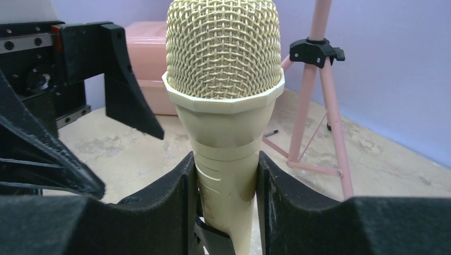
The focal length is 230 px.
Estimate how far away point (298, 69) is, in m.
0.732
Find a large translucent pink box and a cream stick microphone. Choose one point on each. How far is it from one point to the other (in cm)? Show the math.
Large translucent pink box: at (146, 32), depth: about 58.0 cm
Cream stick microphone: at (224, 79), depth: about 7.7 cm
Gap in the image plane: about 31.4 cm
Depth gap = 58.0 - 7.7 = 50.3 cm
Straight-line distance = sqrt(gap in the image plane^2 + depth gap^2) = sqrt(31.4^2 + 50.3^2) = 59.3 cm
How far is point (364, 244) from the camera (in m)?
0.033
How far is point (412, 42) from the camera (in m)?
0.478
